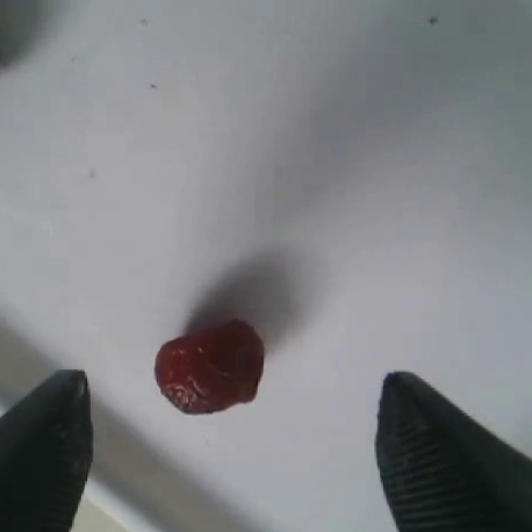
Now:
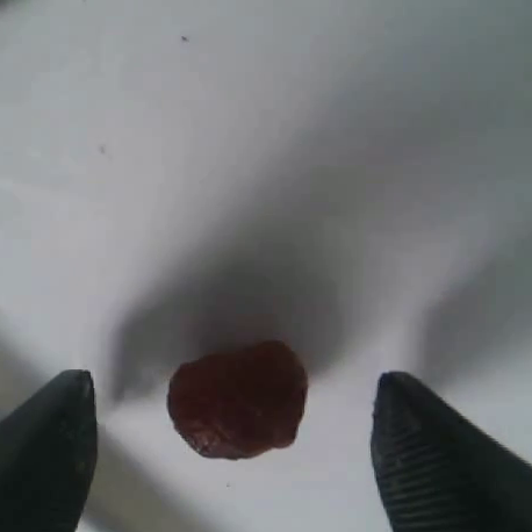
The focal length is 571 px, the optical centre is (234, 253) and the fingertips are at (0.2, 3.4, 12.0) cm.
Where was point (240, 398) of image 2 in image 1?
[211, 363]
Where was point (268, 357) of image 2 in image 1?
[234, 333]
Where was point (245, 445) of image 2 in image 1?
[217, 401]
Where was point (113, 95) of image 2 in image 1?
[98, 133]
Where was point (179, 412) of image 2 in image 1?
[164, 379]
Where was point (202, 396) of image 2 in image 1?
[182, 366]
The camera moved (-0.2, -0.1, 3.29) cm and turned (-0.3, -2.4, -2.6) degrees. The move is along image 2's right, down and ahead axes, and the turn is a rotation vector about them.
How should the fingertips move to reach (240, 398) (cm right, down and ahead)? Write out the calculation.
Same point in image 1: (211, 363)
Lens distortion: small
Without the rotation = (211, 363) rotated by (0.3, 2.4, 2.6) degrees = (230, 359)
Shift in y = 359 - 398 = -39 px
Pixels from centre = 359 - 253 = 106 px
Depth = (focal length × move down - pixels from centre × move ahead) / shift = (571 × (-0.1) - 106 × 3.29) / (-39) = (-57.1 - 348.74) / (-39) = -405.84 / (-39) = 10.4 cm
Right of the camera = (x - centre x) × depth / focal length = (240 - 234) × 10.4 / 571 = 0.1 cm
Down from the camera = (y - centre y) × depth / focal length = (398 - 253) × 10.4 / 571 = 2.6 cm
From the fingertips = (right, down, depth) - fingertips = (0.1, 2.6, 10.4) - (0.2, 3.4, 12.0) = (-0.1, -0.8, -1.6) cm
Would closing now pinch that exact spot? maybe
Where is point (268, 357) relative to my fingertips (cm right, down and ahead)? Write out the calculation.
Same point in image 1: (234, 333)
Lens distortion: small
Without the rotation = (234, 333) rotated by (0.3, 2.4, 2.6) degrees = (254, 330)
Shift in y = 330 - 357 = -27 px
Pixels from centre = 330 - 253 = 77 px
Depth = (focal length × move down - pixels from centre × move ahead) / shift = (571 × (-0.1) - 77 × 3.29) / (-27) = (-57.1 - 253.33) / (-27) = -310.43 / (-27) = 11.5 cm
Right of the camera = (x - centre x) × depth / focal length = (268 - 234) × 11.5 / 571 = 0.7 cm
Down from the camera = (y - centre y) × depth / focal length = (357 - 253) × 11.5 / 571 = 2.1 cm
From the fingertips = (right, down, depth) - fingertips = (0.7, 2.1, 11.5) - (0.2, 3.4, 12.0) = (0.5, -1.3, -0.5) cm
Would closing now pinch that exact spot? maybe
